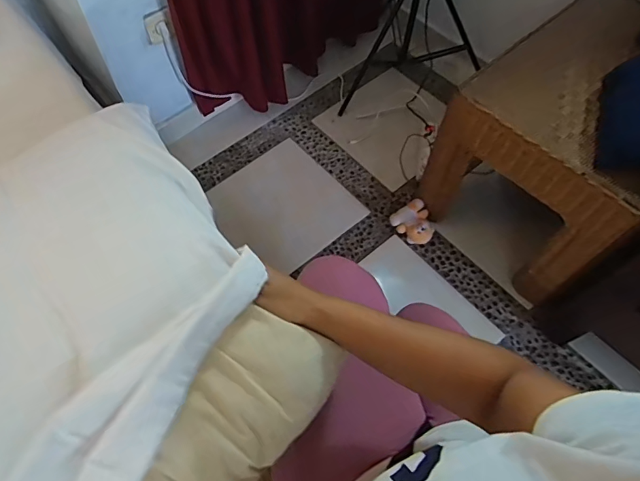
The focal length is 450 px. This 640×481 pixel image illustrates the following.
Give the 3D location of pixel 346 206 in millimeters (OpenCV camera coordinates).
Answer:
(79, -105, 1384)

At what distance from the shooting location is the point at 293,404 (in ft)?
1.388

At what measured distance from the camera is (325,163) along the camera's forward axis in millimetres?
1478

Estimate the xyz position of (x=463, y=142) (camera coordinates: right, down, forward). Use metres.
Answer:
(0.328, -0.225, 1.062)

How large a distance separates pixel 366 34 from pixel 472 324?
1101 millimetres

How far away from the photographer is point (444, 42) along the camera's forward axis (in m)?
1.539

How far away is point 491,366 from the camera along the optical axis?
42.3 centimetres

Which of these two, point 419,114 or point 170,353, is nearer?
point 170,353

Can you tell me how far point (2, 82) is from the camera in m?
0.909

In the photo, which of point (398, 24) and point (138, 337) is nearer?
point (138, 337)

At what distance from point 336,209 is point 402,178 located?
9.28 inches

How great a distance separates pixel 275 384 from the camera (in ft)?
1.345

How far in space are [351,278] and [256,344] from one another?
33.8cm

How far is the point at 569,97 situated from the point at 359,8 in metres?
0.853

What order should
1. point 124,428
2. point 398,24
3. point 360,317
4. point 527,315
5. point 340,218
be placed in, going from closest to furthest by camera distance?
point 124,428 < point 360,317 < point 527,315 < point 340,218 < point 398,24

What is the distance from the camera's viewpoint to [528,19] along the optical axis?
1.271m

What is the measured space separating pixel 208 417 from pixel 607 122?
3.062 ft

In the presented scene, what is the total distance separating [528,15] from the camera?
1264mm

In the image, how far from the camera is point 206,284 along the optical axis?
0.395 metres

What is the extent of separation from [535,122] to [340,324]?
2.631 ft

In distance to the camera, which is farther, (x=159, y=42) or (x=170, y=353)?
(x=159, y=42)

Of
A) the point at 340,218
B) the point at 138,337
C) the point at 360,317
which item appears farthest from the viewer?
the point at 340,218

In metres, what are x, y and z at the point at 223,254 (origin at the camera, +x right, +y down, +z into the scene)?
(-0.093, 0.013, 0.417)
